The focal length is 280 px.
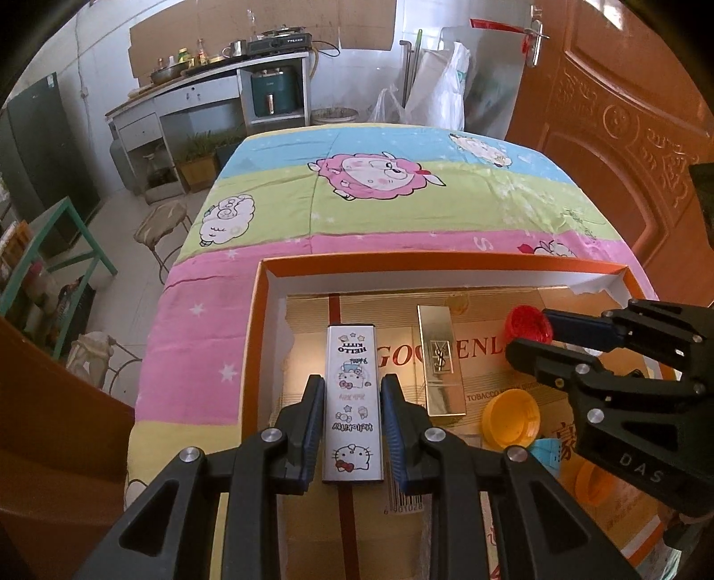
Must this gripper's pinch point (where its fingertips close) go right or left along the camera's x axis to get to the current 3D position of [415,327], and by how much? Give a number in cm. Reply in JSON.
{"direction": "right", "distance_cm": 3.4}

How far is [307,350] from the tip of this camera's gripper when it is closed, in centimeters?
3.2

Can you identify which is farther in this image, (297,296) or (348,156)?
(348,156)

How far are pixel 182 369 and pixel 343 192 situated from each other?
195 mm

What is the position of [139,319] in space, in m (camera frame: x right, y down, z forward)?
(-0.900, 0.030, 0.890)

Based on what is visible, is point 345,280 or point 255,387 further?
point 345,280

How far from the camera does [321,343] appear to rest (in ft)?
0.483

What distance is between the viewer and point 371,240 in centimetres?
19.6

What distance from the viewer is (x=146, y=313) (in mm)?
906

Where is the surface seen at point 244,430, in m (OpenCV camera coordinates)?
(-0.043, 0.046, 0.094)

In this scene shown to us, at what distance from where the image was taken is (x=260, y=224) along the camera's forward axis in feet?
0.679

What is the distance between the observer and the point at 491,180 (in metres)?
0.261

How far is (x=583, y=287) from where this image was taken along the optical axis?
168mm

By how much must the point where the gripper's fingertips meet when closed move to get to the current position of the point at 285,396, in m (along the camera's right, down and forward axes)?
(-0.034, 0.007, -0.002)

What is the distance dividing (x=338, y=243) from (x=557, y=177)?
1.283 ft

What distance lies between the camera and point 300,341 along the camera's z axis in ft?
0.486

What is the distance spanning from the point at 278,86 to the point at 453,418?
160.0 cm

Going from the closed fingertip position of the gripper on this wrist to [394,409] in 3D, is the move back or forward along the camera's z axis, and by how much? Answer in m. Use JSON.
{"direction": "back", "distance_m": 0.035}

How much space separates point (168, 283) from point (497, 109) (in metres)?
1.519

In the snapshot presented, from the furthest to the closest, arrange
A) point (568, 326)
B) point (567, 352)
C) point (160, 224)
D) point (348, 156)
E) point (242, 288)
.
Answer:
point (160, 224)
point (348, 156)
point (242, 288)
point (568, 326)
point (567, 352)

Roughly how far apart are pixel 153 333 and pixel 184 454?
0.397ft

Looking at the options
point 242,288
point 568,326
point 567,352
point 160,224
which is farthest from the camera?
point 160,224

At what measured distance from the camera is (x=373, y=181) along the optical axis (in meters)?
0.246

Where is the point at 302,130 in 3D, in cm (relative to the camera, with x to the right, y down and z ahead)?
(-7.9, -27.3, 34.1)

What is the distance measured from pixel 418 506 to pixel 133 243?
68.34 inches

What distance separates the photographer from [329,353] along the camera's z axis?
129 mm

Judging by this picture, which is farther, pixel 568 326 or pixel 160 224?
pixel 160 224
